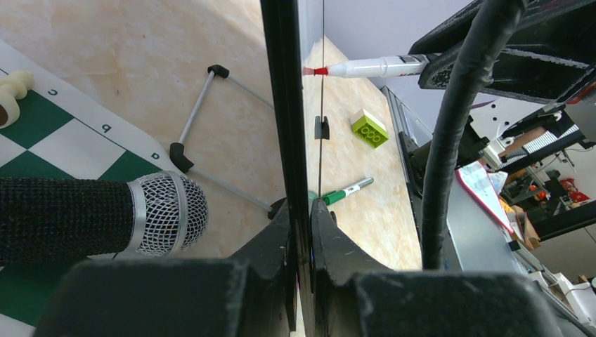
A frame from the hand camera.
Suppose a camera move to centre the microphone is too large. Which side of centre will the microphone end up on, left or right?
right
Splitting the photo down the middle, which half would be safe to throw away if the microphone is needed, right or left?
right
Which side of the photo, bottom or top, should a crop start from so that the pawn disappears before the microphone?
top
